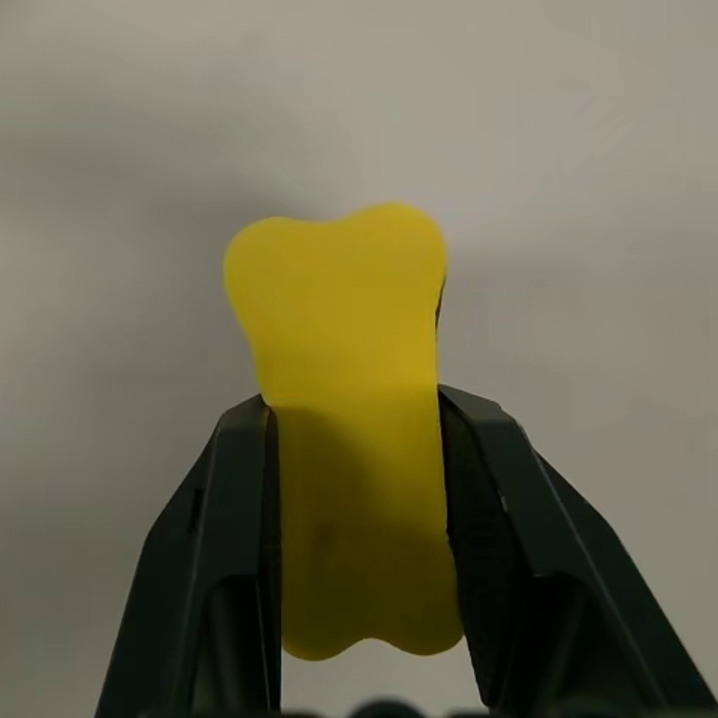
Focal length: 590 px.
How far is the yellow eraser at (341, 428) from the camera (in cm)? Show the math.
Actual span ≈ 6.3 cm
Edges: (333, 221), (351, 644)
Apparent span = √((351 − 333)² + (644 − 221)²) = 423 px
Distance = focal length × actual span / apparent span = 590 × 6.3 / 423 = 8.8 cm
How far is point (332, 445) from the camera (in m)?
0.09
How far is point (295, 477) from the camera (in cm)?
8.7
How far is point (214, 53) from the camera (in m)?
0.17
